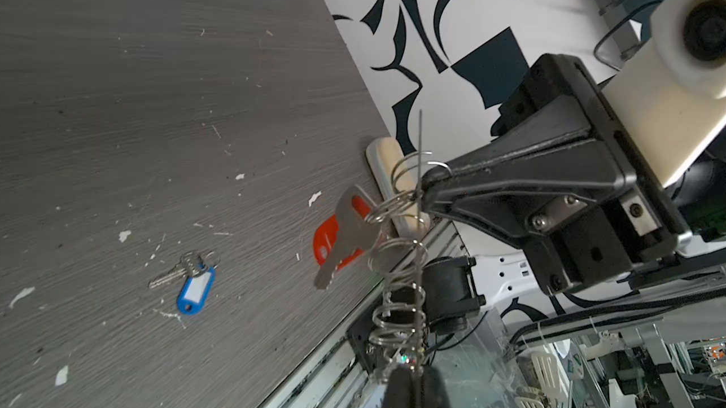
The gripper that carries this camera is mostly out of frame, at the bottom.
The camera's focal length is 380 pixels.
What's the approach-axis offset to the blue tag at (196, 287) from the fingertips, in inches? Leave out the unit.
8.6
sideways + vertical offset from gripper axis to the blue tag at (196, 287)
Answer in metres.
left 0.202, down 0.163
